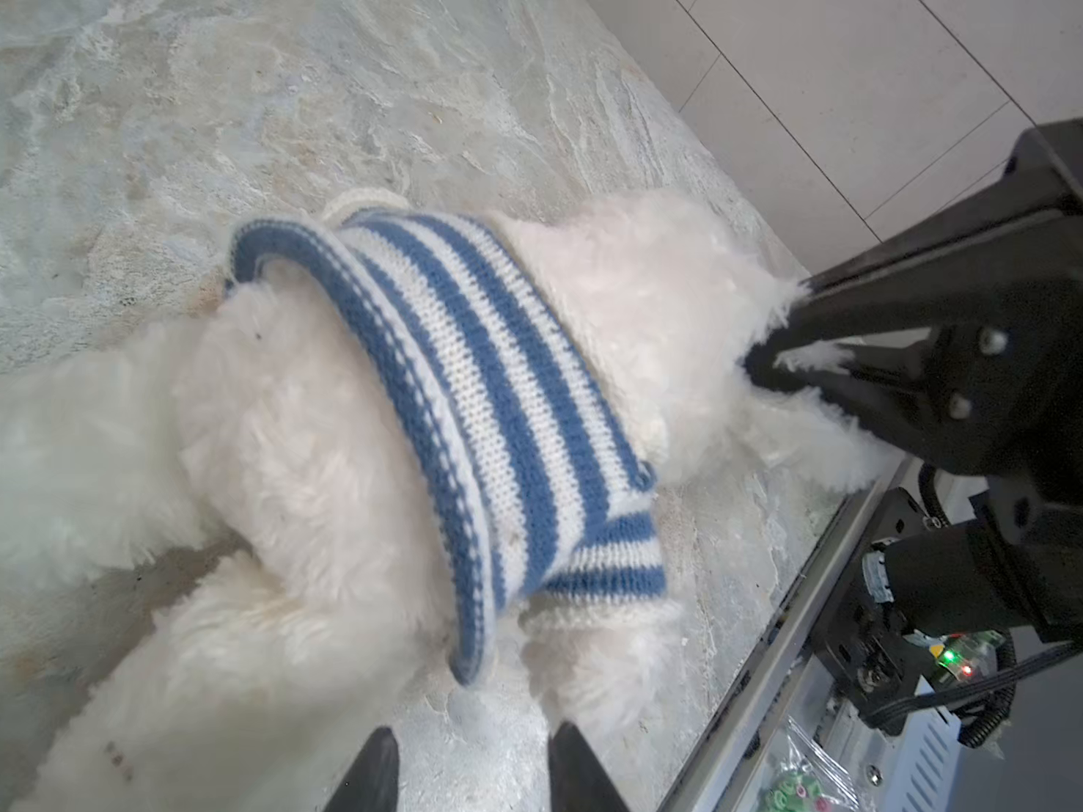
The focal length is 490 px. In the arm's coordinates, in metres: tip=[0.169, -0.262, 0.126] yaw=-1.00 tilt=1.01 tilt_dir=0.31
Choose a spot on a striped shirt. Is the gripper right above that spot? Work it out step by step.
Striped shirt: pixel (538, 481)
Where the gripper would land: (352, 754)
Gap right in the picture: about 0.012 m
Gap up in the picture: about 0.050 m
Picture right, in the arm's axes = (cos(yaw), sin(yaw)) = (cos(-1.00), sin(-1.00)) = (0.540, -0.841)
Picture up, in the arm's axes = (-sin(yaw), cos(yaw)) = (0.841, 0.540)
Move = gap right * picture right + gap up * picture up = 0.012 * (0.540, -0.841) + 0.050 * (0.841, 0.540) = (0.049, 0.017) m
Target = tip + move = (0.169, -0.262) + (0.049, 0.017) = (0.218, -0.245) m
Distance to move = sqrt(0.049^2 + 0.017^2) = 0.052 m
Lined up (within 0.02 m)? 0.052 >= 0.02, so no
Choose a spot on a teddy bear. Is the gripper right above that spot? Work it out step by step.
Teddy bear: pixel (431, 408)
Where the gripper would land: (352, 754)
Gap right in the picture: about -0.015 m, ignoring height (the point only appears right of the landing spot because of the viewpoint)
Gap up in the picture: about 0.057 m
Picture right, in the arm's axes = (cos(yaw), sin(yaw)) = (cos(-1.00), sin(-1.00)) = (0.540, -0.841)
Picture up, in the arm's axes = (-sin(yaw), cos(yaw)) = (0.841, 0.540)
Move = gap right * picture right + gap up * picture up = -0.015 * (0.540, -0.841) + 0.057 * (0.841, 0.540) = (0.040, 0.043) m
Target = tip + move = (0.169, -0.262) + (0.040, 0.043) = (0.209, -0.219) m
Distance to move = sqrt(0.040^2 + 0.043^2) = 0.059 m
Lined up (within 0.02 m)? 0.059 >= 0.02, so no
